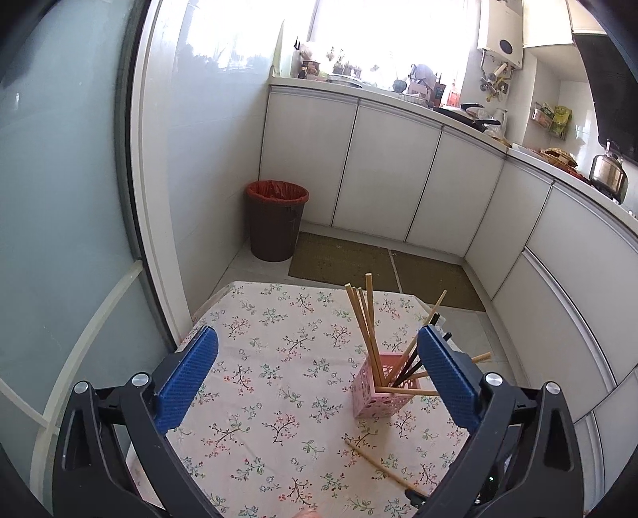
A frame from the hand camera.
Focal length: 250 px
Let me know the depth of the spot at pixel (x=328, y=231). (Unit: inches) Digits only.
50.8
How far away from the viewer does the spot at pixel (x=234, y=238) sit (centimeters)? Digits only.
100.1
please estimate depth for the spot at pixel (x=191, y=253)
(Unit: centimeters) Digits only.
65.1
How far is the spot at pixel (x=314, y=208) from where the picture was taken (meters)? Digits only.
1.216
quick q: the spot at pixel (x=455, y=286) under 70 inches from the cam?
Yes
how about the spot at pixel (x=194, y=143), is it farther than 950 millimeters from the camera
No
